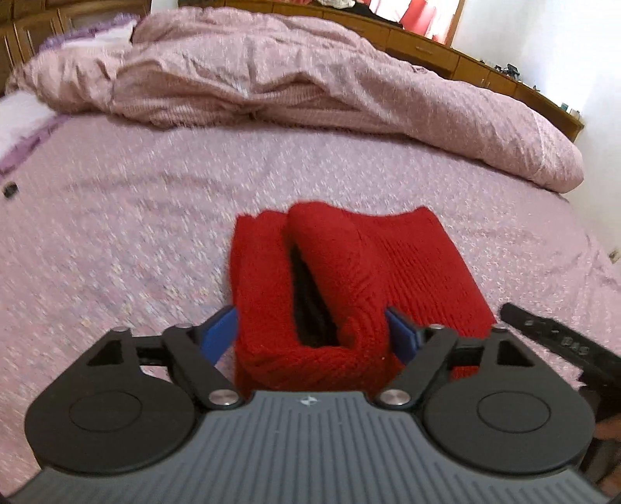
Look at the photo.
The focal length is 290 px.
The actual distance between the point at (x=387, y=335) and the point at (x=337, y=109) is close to 51.6 cm.
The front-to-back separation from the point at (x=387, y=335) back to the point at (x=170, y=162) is 26.9 cm.
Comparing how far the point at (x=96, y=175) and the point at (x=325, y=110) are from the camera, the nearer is the point at (x=96, y=175).
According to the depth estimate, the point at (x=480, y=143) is 58.8 cm from the camera.
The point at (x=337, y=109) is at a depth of 53.9 cm.
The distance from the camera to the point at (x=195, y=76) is 45.4 cm.
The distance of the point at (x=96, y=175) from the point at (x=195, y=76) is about 26.4 cm.
